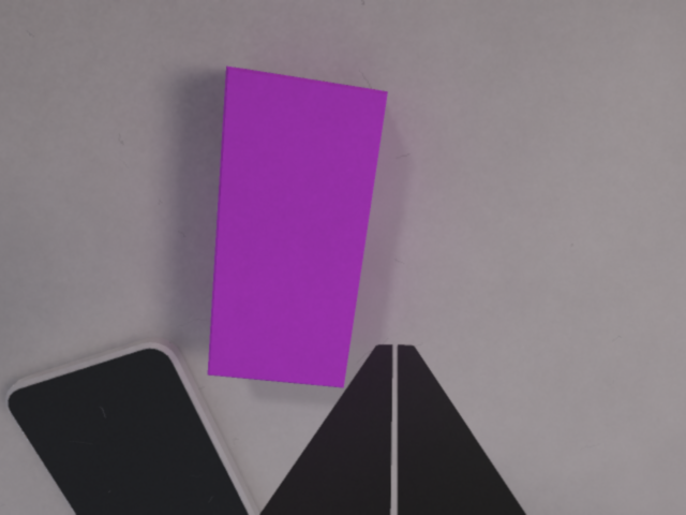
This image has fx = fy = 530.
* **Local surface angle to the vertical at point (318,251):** 90 deg
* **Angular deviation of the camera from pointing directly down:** 18 deg
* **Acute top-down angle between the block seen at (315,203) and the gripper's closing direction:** 81 deg
